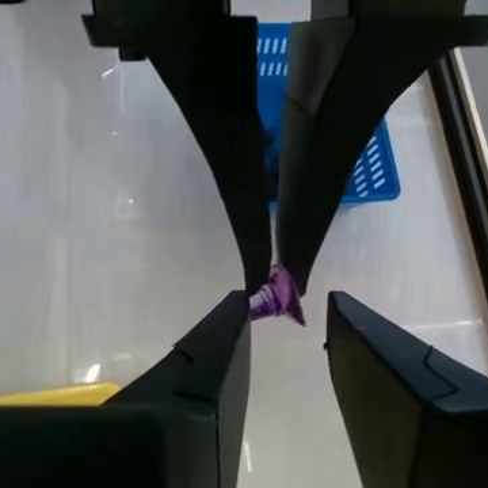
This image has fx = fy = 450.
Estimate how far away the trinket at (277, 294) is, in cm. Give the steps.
Real size ~ 1.4 cm
Edges: (277, 265), (277, 316)
Size in the image = 316 - 265 = 51 px
Depth = focal length * real size / size in the image = 450 * 1.4 / 51 = 12.4 cm
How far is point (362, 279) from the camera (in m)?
0.362
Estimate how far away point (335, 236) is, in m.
0.369
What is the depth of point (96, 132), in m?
0.362
